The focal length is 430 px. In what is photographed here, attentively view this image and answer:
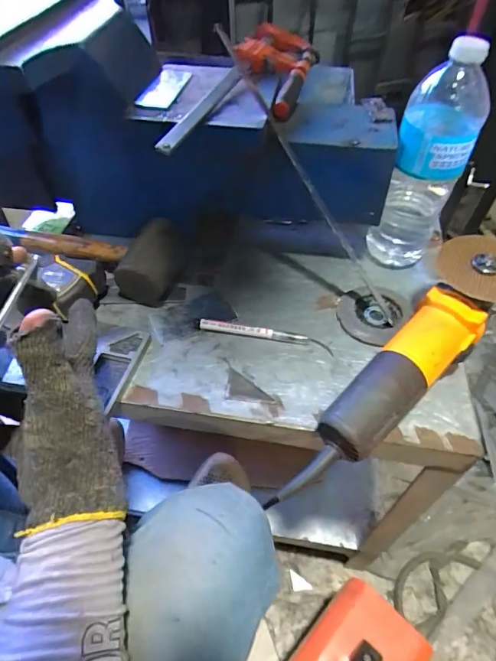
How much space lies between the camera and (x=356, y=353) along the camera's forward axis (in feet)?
1.60

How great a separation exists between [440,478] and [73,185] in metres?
0.61

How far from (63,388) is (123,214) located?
45.9 cm

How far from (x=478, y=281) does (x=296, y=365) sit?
209 mm

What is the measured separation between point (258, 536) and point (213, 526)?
4.1cm

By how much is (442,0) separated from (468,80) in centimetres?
120.2

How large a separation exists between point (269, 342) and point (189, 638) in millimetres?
293

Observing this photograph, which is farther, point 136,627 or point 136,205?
point 136,205

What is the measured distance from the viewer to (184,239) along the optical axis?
0.54 m

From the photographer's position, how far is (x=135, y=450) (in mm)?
815

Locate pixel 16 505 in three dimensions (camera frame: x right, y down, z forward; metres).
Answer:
(-0.308, 0.233, 0.575)

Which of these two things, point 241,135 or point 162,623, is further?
point 241,135

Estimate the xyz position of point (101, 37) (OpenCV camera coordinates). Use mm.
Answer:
(-179, -358, 529)

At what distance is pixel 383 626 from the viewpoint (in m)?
0.59

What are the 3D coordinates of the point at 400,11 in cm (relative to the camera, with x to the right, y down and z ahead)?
(44.4, -92.7, 125.7)

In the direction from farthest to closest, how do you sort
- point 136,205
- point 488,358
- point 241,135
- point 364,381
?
point 488,358 > point 136,205 > point 241,135 > point 364,381

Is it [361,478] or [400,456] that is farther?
[361,478]

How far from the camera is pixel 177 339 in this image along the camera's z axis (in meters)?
0.51

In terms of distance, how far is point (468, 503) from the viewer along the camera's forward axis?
2.835 feet

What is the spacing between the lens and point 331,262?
23.39 inches

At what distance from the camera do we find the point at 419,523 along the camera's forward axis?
0.84m

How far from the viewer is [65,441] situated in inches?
10.58

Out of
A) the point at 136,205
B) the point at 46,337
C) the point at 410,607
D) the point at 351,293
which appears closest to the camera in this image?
the point at 46,337
